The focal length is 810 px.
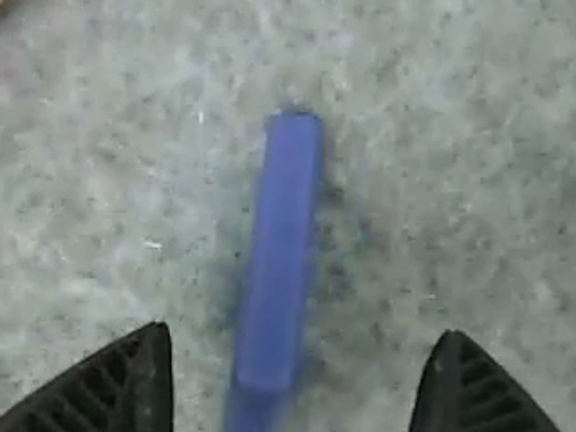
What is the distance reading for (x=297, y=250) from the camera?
0.121 meters

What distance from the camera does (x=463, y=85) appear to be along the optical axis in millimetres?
140

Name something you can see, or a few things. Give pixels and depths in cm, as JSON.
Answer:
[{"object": "grey desk", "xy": [575, 4], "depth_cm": 14.0}]

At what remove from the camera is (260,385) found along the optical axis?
0.108 meters

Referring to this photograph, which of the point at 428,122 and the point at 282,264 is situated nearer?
the point at 282,264

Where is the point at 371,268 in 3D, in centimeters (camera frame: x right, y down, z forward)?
(1.5, 0.9, 14.5)

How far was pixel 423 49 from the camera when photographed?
0.138m

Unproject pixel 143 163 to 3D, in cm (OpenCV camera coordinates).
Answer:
(-2.4, -0.9, 13.5)

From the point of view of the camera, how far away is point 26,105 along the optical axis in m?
0.130

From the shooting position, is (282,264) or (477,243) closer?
(282,264)

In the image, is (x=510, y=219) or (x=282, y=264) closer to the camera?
(x=282, y=264)

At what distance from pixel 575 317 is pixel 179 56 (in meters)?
0.085

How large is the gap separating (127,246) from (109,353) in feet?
0.083

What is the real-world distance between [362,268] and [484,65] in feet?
0.131

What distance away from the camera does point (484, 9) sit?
138 millimetres

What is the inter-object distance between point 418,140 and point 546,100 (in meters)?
0.023

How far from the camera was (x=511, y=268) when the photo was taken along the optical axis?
5.84 inches

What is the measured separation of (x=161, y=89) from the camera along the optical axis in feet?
0.436
